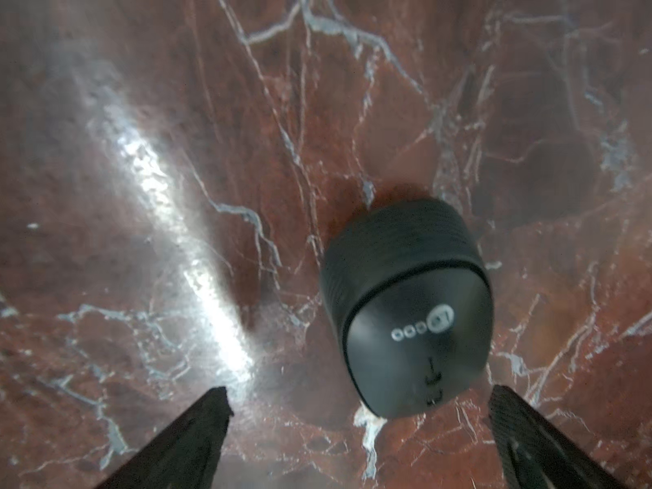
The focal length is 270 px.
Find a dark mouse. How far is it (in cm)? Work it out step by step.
Location: (406, 291)
Endpoints: (336, 334), (488, 278)
Span in pixels = √((488 − 336)² + (334 − 278)²) = 162 px
Real span ≈ 5.2 cm
Distance from the camera = focal length × real span ÷ span in pixels = 270 × 5.2 ÷ 162 = 8.7 cm
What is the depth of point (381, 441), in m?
0.154
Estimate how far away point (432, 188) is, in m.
0.102
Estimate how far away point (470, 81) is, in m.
0.090
